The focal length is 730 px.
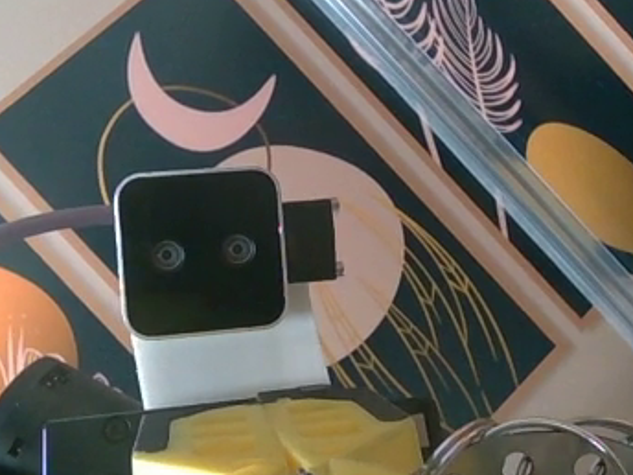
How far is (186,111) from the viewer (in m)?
0.795

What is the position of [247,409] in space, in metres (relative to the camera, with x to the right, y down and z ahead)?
(-0.016, 0.039, 0.166)

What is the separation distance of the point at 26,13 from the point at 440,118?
47.0 cm

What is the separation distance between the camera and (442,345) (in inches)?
32.42

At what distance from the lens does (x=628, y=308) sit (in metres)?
0.841

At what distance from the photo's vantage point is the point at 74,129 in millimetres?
768

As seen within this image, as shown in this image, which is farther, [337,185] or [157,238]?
[337,185]

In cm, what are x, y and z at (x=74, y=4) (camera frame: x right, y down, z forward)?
(-26.4, -25.4, 77.9)

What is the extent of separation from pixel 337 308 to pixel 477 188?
216 mm

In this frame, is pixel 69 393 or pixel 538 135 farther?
pixel 538 135

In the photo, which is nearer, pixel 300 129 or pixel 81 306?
pixel 81 306

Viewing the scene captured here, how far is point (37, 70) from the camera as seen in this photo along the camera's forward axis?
0.765m

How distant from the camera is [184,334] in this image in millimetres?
188

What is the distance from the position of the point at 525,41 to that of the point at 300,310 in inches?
21.69

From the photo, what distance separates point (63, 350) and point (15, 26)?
1.145 ft

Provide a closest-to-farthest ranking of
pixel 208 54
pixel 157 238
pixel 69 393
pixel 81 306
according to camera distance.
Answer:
pixel 157 238 < pixel 69 393 < pixel 81 306 < pixel 208 54

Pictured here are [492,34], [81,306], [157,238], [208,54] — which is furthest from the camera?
[208,54]

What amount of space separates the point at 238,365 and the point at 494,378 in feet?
2.256

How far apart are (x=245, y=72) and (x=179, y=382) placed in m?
0.664

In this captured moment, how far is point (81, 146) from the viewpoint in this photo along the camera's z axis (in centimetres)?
76.8

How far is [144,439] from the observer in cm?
14.1

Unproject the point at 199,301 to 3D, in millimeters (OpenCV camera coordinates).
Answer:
(-30, 16, 188)

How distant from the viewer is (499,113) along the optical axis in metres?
0.793
